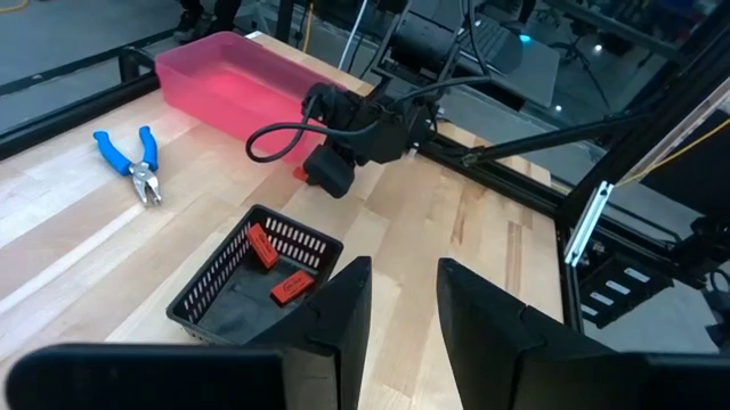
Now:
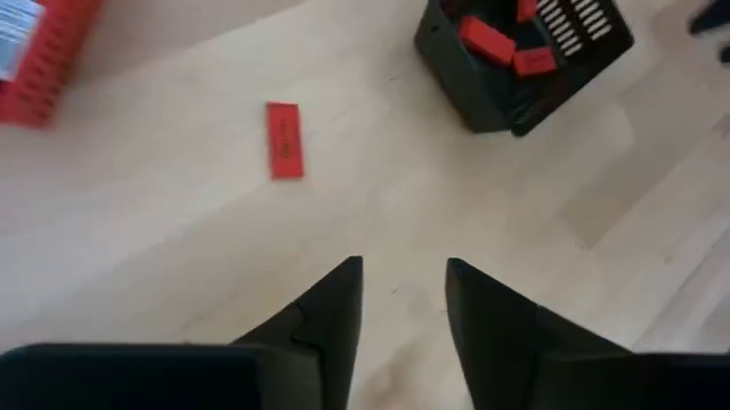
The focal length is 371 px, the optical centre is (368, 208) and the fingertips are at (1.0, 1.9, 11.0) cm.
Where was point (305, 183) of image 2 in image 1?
out of view
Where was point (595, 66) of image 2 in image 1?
[332, 262]
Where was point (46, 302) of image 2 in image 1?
out of view
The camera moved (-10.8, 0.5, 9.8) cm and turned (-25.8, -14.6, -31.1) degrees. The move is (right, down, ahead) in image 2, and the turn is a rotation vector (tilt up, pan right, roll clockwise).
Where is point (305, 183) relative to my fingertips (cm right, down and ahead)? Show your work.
Same point in image 1: out of view, so can't triangulate
Depth by eye: about 24.3 cm
Right of the camera = (x - centre x) * depth / focal length = (305 - 368) * 24.3 / 371 = -4.1 cm
Down from the camera = (y - centre y) * depth / focal length = (183 - 208) * 24.3 / 371 = -1.6 cm
Offset = (right, down, depth) - fingertips = (-4.1, -1.6, 24.3) - (1.0, 1.9, 11.0) = (-5.1, -3.5, 13.3) cm
If I closed now, would that point be between the fingertips? no
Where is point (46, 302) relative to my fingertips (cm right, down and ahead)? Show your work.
Same point in image 1: out of view, so can't triangulate
Depth by eye: about 18.9 cm
Right of the camera: about -16.7 cm
Down from the camera: about 4.9 cm
Offset = (right, down, depth) - fingertips = (-16.7, 4.9, 18.9) - (1.0, 1.9, 11.0) = (-17.7, 3.0, 7.9) cm
If I closed now, would that point be between the fingertips? no
